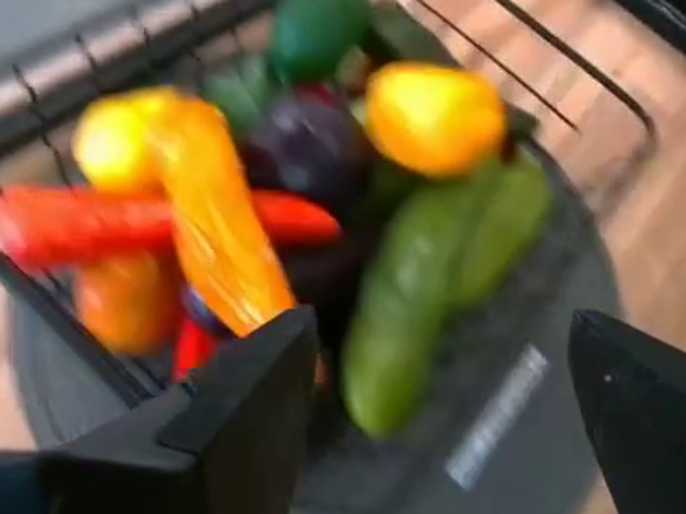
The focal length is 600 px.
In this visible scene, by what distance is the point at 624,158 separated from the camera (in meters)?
0.46

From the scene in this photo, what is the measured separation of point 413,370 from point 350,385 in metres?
0.03

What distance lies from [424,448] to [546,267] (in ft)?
0.50

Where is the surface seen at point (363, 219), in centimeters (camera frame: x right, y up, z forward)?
(1.1, 1.9, 29.8)

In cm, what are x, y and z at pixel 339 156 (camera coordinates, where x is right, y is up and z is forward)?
(-0.1, 4.7, 27.8)

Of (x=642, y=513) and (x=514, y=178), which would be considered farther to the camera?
(x=514, y=178)

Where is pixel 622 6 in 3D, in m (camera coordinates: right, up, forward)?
(0.275, 0.247, 0.555)

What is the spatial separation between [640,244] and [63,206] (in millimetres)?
378

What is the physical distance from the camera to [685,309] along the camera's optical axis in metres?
0.41

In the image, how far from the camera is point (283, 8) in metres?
0.33

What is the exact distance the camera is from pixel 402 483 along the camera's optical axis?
322 mm

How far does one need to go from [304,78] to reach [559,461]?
26.4 cm

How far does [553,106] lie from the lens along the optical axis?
1.535 feet

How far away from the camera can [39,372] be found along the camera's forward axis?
31.3cm

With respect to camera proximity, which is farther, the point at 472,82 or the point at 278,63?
the point at 278,63

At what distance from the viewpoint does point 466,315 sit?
372mm

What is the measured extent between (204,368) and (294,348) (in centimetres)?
1.4

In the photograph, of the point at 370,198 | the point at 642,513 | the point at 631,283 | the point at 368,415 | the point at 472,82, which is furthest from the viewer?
the point at 631,283

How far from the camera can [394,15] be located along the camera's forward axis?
340mm

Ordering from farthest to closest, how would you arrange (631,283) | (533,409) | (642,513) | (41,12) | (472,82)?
1. (41,12)
2. (631,283)
3. (533,409)
4. (472,82)
5. (642,513)

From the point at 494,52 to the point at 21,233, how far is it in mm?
375

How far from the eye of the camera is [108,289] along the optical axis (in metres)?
0.28

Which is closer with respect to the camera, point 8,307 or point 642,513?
point 642,513
